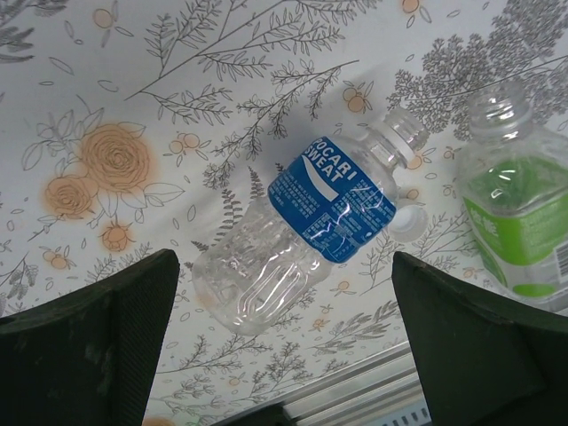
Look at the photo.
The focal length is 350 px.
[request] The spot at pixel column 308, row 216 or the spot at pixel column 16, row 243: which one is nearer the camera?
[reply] The nearer one is the spot at pixel column 308, row 216.
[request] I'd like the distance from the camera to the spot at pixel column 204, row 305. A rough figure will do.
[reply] That's 0.27 m.
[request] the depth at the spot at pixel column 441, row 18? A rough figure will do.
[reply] Somewhere near 0.20 m.
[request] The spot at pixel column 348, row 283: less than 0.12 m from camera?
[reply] No.
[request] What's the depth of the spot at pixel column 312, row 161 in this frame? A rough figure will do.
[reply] Estimated at 0.19 m.
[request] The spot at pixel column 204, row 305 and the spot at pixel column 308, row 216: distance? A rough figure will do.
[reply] roughly 0.14 m
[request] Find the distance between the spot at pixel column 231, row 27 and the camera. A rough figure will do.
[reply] It's roughly 0.19 m from the lens.
